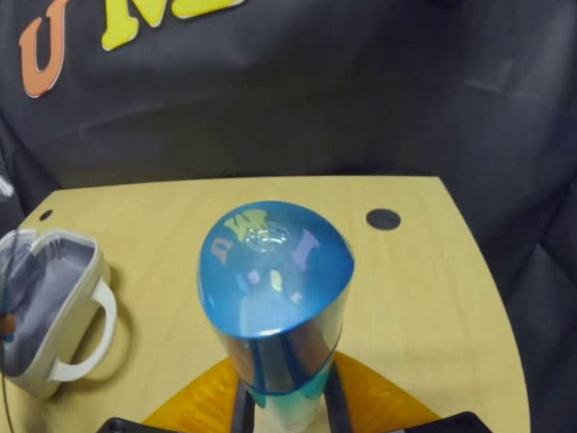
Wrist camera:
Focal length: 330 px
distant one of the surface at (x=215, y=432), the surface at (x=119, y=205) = the surface at (x=119, y=205)
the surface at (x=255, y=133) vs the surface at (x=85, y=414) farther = the surface at (x=255, y=133)
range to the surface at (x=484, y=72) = 48.1 centimeters
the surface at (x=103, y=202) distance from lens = 67.4 centimeters
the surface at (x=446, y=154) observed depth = 59.4 centimeters
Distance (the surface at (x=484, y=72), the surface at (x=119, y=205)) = 79.4 centimeters
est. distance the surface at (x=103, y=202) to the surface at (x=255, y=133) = 38.9 centimeters
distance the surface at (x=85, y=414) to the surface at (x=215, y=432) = 32.1 centimeters
